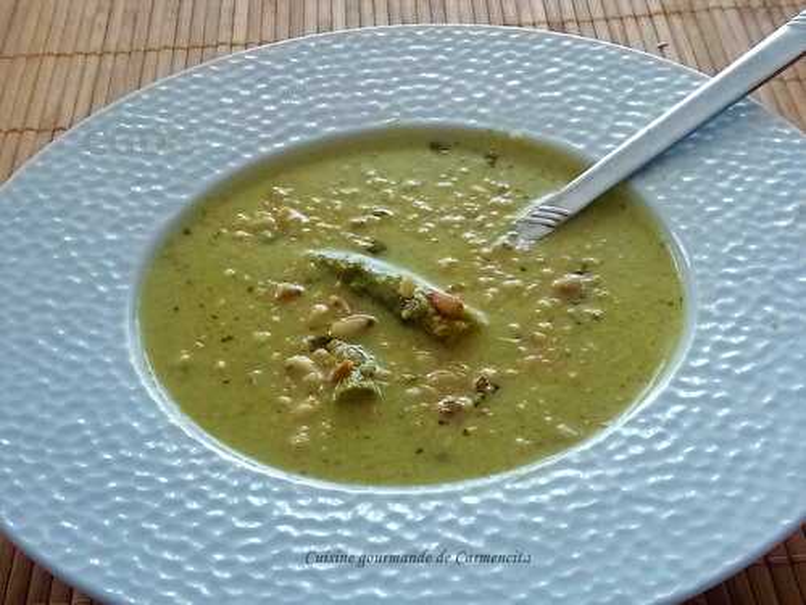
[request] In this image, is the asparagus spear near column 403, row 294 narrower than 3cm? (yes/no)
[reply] yes
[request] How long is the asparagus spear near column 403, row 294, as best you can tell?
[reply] 4.8cm
